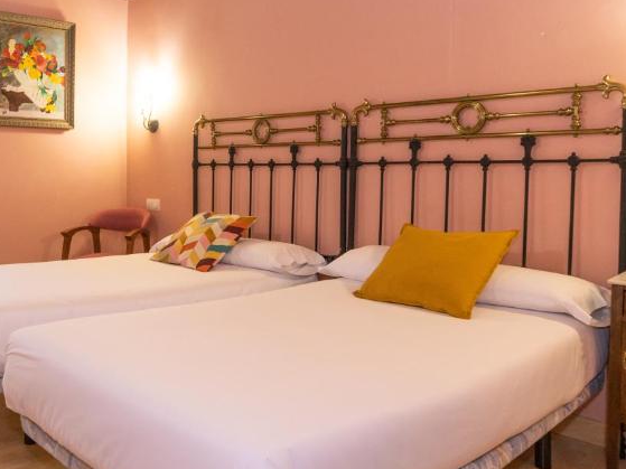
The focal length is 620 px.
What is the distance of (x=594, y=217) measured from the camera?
277 centimetres

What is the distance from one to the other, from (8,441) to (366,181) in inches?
84.7

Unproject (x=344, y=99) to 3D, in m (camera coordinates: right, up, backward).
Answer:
(0.16, 0.76, -3.49)

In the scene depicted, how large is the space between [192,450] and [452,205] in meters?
2.14

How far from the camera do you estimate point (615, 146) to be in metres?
2.69

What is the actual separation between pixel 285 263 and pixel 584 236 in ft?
4.59

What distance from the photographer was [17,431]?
255 centimetres

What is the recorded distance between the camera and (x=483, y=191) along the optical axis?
304 cm

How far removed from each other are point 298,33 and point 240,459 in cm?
292

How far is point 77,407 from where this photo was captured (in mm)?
1638

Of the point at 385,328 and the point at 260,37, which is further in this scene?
the point at 260,37

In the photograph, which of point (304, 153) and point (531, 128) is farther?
point (304, 153)

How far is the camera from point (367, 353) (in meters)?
1.89

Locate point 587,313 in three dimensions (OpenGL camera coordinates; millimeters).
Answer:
(962, -277, -2407)

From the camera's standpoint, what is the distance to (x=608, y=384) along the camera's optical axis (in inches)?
94.8

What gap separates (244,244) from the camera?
11.7 ft

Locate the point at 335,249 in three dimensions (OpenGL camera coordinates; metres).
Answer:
(0.11, -0.08, -3.61)

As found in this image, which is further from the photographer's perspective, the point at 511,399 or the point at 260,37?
the point at 260,37

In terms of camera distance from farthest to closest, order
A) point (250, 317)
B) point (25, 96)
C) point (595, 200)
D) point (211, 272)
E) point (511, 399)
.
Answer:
point (25, 96), point (211, 272), point (595, 200), point (250, 317), point (511, 399)

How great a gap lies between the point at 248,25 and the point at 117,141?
160cm

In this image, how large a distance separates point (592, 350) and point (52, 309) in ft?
6.75

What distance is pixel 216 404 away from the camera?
142 centimetres

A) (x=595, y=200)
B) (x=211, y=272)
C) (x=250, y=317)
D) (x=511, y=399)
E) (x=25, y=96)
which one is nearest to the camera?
(x=511, y=399)
